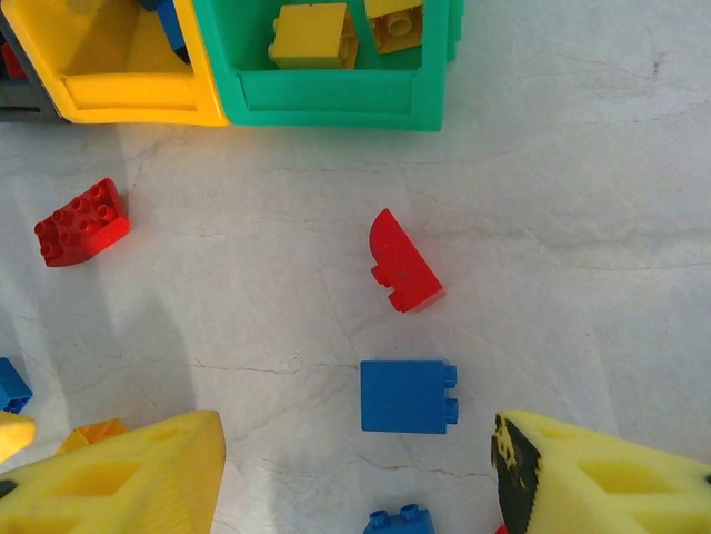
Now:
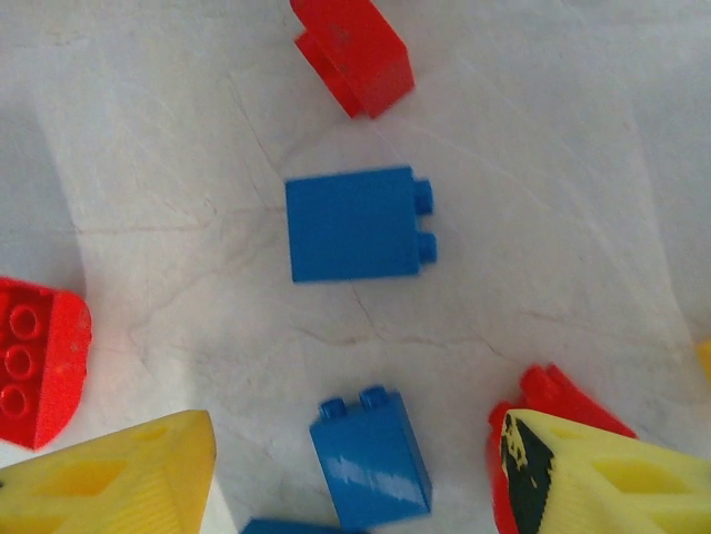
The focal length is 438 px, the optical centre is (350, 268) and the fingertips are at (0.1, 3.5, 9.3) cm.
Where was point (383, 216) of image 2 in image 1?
[423, 392]
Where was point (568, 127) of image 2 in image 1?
[549, 331]
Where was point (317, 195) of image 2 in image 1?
[380, 372]
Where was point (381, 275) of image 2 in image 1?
[421, 432]
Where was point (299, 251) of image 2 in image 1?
[367, 410]
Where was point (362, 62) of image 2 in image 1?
[414, 292]
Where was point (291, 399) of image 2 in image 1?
[348, 508]
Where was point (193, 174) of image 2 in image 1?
[289, 334]
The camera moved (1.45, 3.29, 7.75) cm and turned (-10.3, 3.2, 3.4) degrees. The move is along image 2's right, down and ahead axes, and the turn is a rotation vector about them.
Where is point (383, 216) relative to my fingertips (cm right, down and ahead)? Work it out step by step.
Same point in image 1: (423, 392)
Lens distortion: small
With the camera's turn undone = (423, 392) rotated by (10.3, -3.2, -3.4) degrees = (401, 306)
Shift in y = 306 - 216 = 90 px
Pixels from centre = 306 - 268 = 38 px
Depth = (focal length * move down - pixels from centre * move ahead) / shift = (438 * 3.29 - 38 * 7.75) / 90 = (1441.02 - 294.5) / 90 = 1146.52 / 90 = 12.7 cm
Right of the camera = (x - centre x) * depth / focal length = (383 - 350) * 12.7 / 438 = 1.0 cm
Down from the camera = (y - centre y) * depth / focal length = (216 - 268) * 12.7 / 438 = -1.5 cm
Offset = (right, down, depth) - fingertips = (1.0, -1.5, 12.7) - (0.1, 3.5, 9.3) = (0.9, -5.0, 3.4) cm
Is that point where the fingertips would close? no
